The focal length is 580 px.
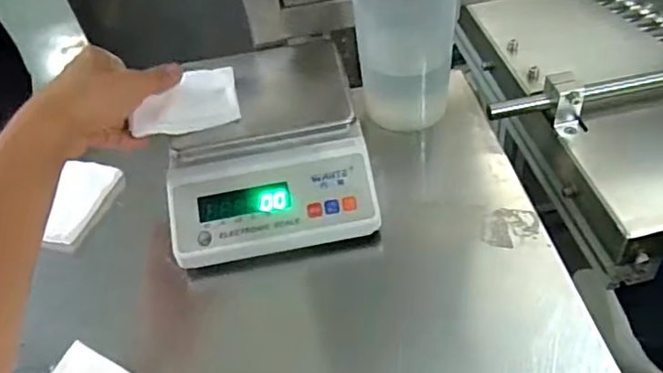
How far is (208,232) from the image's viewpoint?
531 mm

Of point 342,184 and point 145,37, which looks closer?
point 342,184

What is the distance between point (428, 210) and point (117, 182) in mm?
352

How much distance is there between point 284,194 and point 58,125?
7.86 inches

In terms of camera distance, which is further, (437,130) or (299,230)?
(437,130)

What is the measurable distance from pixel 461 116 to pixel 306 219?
0.821ft

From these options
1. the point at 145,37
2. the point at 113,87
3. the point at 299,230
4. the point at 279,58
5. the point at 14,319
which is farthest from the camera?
the point at 145,37

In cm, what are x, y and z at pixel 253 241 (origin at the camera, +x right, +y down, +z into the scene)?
(-7.0, 4.9, 52.9)

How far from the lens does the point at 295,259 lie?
0.56m

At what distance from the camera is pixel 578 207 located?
0.62 m

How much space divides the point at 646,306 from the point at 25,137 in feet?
4.02

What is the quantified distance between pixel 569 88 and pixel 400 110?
0.19m

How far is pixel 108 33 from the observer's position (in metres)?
1.82

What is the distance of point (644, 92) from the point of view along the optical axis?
72.0cm

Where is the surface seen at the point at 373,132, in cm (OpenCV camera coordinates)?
(5.0, -6.4, 67.5)

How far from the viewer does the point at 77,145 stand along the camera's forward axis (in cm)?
45.7

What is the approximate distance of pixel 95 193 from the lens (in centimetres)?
61.5

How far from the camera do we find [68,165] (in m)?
0.63

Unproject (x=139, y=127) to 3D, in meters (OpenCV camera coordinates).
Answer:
(-0.177, -0.055, 0.546)

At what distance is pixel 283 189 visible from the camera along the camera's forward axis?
54.4cm

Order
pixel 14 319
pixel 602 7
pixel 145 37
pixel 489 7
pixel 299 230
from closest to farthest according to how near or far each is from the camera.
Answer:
pixel 14 319
pixel 299 230
pixel 602 7
pixel 489 7
pixel 145 37

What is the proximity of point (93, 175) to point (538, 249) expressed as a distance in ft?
1.51

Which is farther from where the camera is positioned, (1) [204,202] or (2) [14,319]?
(1) [204,202]
